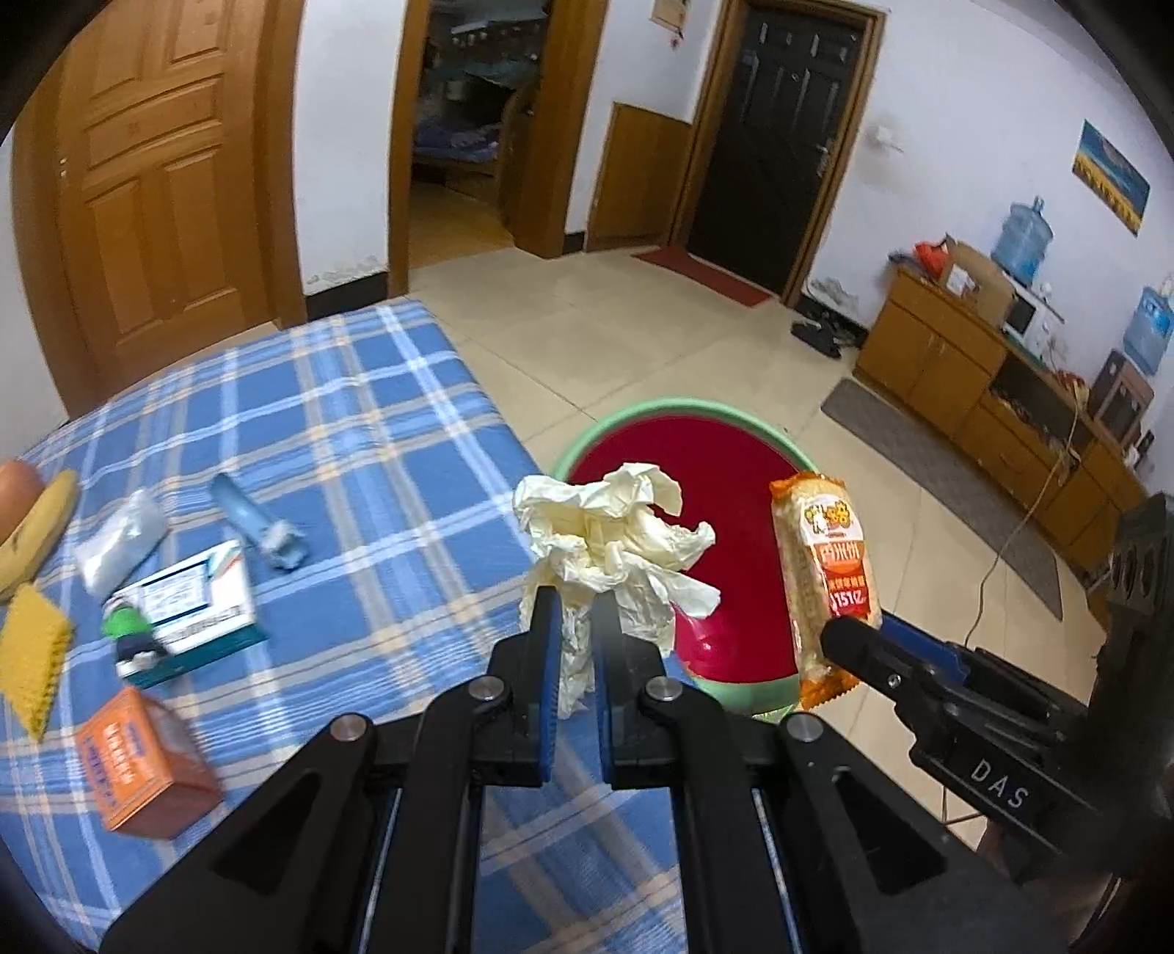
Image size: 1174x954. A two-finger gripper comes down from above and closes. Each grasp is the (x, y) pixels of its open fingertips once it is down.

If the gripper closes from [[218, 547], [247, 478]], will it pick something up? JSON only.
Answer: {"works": true}

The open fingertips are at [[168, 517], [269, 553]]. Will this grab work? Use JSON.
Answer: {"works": false, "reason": "finger_hits_object"}

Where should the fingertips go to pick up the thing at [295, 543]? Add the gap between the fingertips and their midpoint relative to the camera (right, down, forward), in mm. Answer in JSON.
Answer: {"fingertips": [[208, 509], [328, 536]], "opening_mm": 89, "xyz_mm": [-171, 20, 197]}

